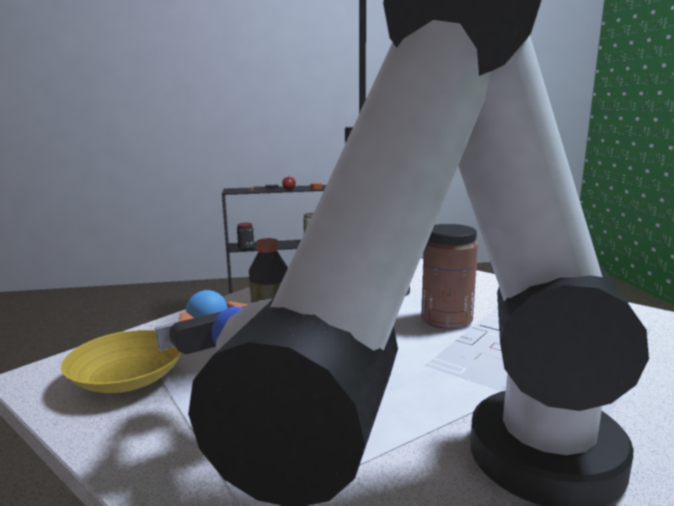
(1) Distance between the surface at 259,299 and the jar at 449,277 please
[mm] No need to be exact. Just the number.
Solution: 271
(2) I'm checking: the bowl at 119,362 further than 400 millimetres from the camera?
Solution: Yes
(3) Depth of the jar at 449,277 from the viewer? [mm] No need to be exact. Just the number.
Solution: 730
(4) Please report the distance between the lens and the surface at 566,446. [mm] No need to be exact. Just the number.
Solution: 437
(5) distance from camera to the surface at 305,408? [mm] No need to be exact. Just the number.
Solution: 278
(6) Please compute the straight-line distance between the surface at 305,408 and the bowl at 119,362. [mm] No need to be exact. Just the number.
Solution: 473
